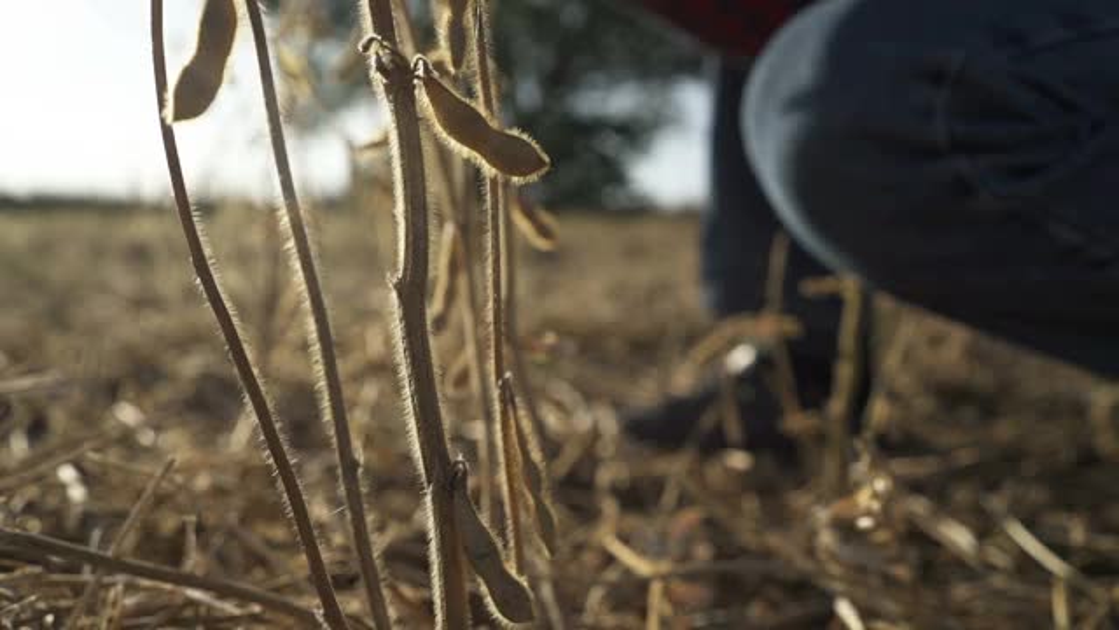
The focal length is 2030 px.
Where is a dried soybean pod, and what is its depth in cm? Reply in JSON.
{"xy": [532, 469], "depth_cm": 53.4}
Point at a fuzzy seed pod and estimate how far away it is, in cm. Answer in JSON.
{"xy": [488, 557], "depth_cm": 48.7}
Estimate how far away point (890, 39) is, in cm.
78.6
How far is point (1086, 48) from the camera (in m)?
0.756
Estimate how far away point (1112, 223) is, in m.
0.773
